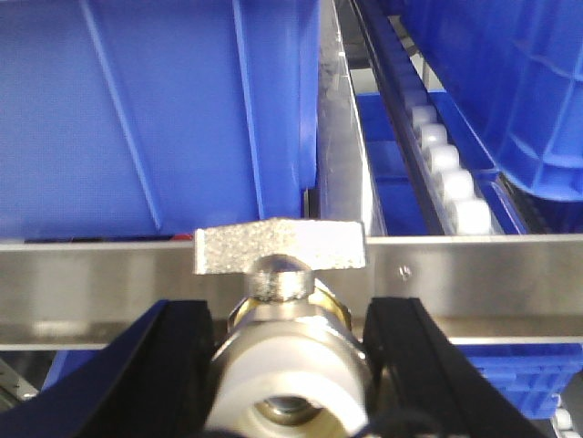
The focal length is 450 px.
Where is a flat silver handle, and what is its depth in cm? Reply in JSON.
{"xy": [278, 248], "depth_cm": 12.3}
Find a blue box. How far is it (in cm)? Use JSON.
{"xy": [136, 119], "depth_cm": 24.5}
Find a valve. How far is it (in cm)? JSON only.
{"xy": [287, 369], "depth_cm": 8.9}
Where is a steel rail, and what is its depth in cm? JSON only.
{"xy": [473, 284], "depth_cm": 26.5}
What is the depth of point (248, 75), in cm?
22.5
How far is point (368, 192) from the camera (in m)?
0.298
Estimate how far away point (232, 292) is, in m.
0.273
